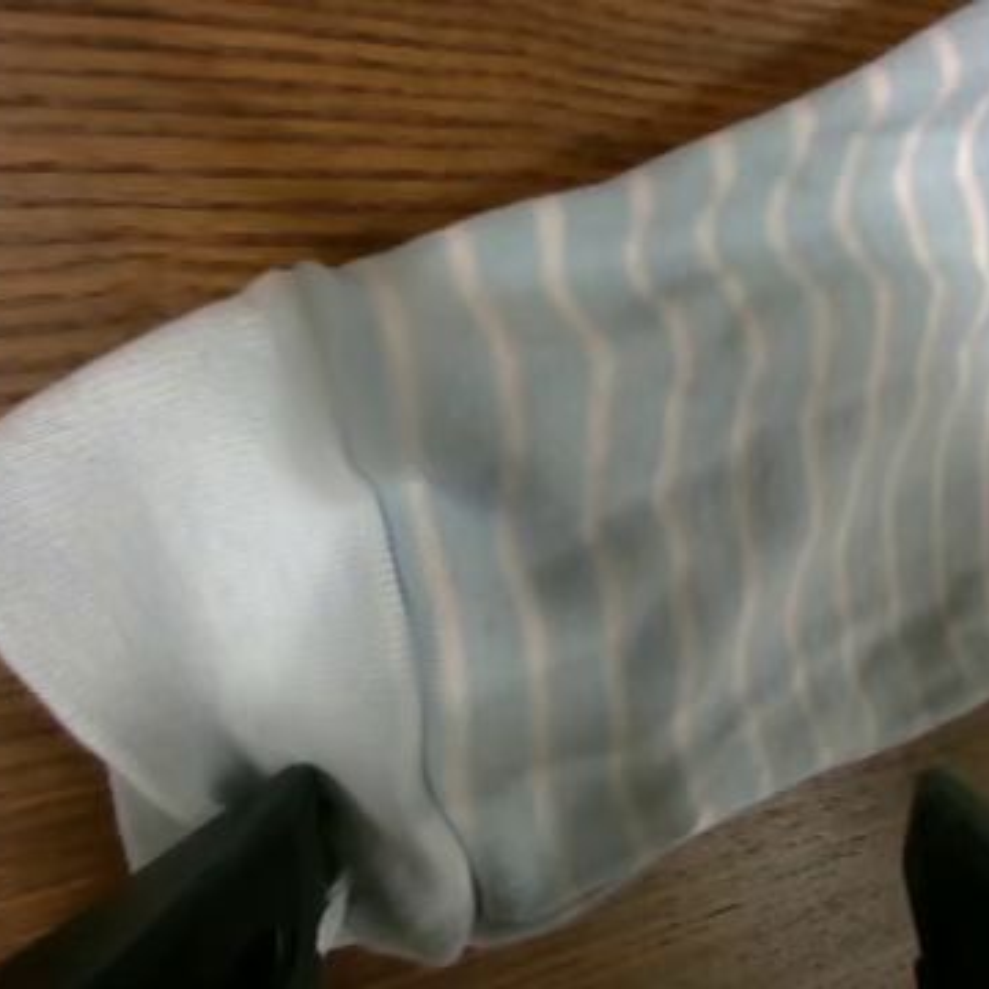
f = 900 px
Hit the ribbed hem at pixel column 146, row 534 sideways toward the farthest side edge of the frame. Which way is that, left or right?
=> right
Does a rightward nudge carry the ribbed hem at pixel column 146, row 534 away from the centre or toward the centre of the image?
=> toward the centre
